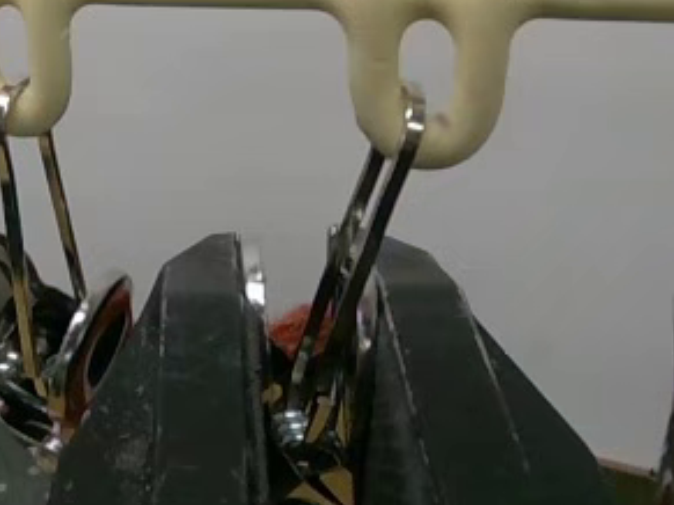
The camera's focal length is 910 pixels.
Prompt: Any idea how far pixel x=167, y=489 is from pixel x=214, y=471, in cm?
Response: Around 0.4 cm

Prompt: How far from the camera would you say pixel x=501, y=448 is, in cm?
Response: Around 7.0 cm

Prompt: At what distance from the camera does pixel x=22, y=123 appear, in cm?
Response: Around 9.6 cm

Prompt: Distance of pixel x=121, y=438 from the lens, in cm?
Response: Around 6.8 cm

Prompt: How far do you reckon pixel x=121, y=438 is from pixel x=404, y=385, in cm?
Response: Around 2.3 cm

